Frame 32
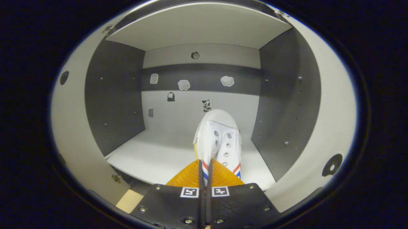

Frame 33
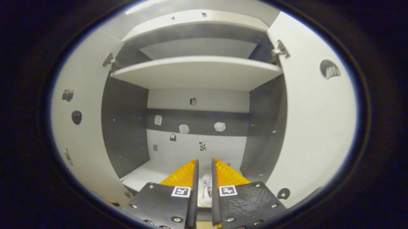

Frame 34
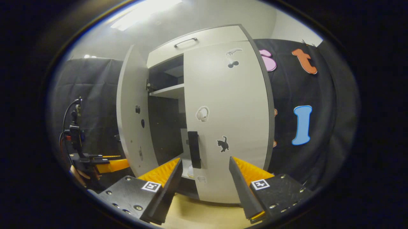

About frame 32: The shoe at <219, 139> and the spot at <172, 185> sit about 10.4 centimetres from each other.
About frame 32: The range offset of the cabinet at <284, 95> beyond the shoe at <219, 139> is 2.6 centimetres.
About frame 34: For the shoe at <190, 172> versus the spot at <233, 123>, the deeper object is the shoe at <190, 172>.
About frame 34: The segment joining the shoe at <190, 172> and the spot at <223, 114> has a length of 36.9 centimetres.
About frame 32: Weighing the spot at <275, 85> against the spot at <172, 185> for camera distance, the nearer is the spot at <172, 185>.
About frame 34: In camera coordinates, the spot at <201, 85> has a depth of 28.5 centimetres.
